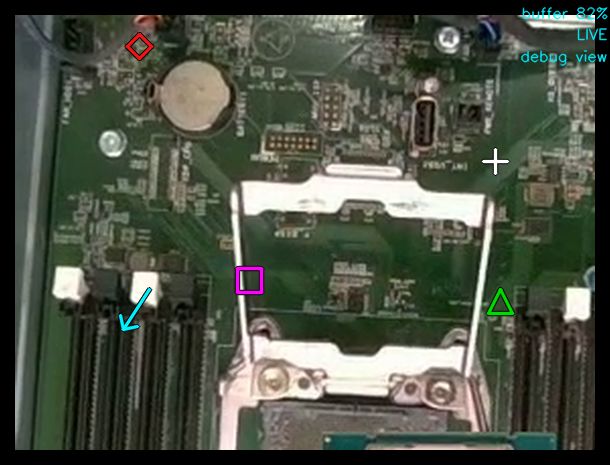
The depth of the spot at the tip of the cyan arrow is 23 centimeters.
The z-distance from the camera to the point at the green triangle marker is 23 centimeters.
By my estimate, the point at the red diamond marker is 24 centimeters from the camera.
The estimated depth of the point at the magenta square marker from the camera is 23 centimeters.
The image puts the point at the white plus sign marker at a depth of 23 centimeters.
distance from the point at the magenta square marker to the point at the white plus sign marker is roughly 8 centimeters
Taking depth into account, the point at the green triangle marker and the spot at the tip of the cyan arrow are 11 centimeters apart.
